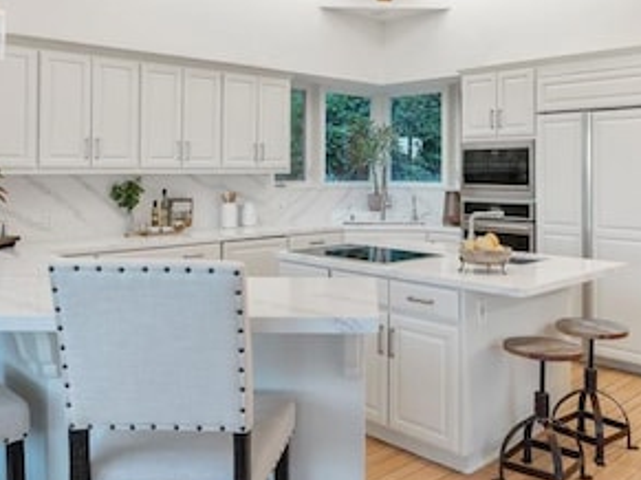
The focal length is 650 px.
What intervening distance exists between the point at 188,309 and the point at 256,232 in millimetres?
3859

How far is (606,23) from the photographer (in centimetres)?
448

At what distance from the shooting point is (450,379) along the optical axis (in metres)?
3.03

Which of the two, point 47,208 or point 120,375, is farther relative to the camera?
point 47,208

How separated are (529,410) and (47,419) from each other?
2.33 metres

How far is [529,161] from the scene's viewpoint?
490 centimetres

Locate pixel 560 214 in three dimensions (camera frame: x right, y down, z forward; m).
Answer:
(1.80, -0.20, 4.73)

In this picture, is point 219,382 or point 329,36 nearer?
point 219,382

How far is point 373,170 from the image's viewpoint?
6.44m

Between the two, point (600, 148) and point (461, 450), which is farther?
point (600, 148)

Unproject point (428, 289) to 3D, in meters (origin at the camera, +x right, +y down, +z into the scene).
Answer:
(0.52, 0.22, 3.09)

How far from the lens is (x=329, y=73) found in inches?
221

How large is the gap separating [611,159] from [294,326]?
11.9 ft

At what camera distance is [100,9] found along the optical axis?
433cm

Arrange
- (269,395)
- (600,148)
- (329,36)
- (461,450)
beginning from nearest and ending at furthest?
1. (269,395)
2. (461,450)
3. (600,148)
4. (329,36)

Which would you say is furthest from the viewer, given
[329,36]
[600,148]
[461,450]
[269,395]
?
[329,36]

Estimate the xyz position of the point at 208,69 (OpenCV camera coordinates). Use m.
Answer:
(-0.85, -1.33, 4.96)

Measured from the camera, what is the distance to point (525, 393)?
333cm

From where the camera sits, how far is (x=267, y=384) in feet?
6.19

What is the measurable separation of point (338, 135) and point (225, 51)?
171cm

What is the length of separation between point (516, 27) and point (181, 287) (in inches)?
178

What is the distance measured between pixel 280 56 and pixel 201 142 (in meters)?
1.02

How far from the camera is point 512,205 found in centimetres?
506
